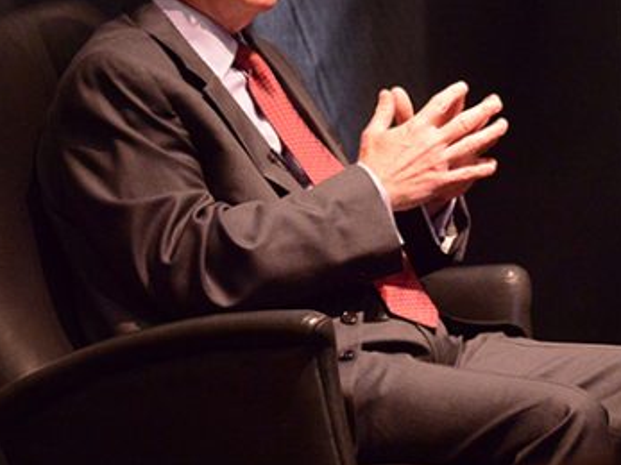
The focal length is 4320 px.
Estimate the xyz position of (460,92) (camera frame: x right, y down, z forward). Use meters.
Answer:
(0.21, -0.20, 6.13)

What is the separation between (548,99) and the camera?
907 cm

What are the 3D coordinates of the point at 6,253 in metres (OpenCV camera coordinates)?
(-0.41, 0.03, 5.81)

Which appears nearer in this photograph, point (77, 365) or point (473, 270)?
point (77, 365)

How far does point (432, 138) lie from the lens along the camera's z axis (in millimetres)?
6107

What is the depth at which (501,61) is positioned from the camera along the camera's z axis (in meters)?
8.97

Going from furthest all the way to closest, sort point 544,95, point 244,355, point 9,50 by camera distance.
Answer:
1. point 544,95
2. point 9,50
3. point 244,355

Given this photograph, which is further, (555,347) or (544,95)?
(544,95)

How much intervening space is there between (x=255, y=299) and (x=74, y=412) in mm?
479

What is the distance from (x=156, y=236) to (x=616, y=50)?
357 centimetres

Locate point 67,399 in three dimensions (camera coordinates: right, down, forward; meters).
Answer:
(-0.30, 0.21, 5.40)

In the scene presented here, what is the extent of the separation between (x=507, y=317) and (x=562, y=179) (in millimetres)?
2623

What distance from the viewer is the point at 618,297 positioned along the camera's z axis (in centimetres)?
933

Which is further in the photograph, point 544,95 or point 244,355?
point 544,95

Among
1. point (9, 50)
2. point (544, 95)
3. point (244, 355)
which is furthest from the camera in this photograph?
point (544, 95)

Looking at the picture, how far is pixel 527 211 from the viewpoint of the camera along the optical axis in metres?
9.08

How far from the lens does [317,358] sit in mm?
5182

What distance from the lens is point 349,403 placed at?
5804mm

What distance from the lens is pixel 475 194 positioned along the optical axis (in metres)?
9.02

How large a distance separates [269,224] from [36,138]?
1.71 ft

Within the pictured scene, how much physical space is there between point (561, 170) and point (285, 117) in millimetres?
2686

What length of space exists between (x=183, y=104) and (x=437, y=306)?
697 millimetres

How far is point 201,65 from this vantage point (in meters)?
6.21
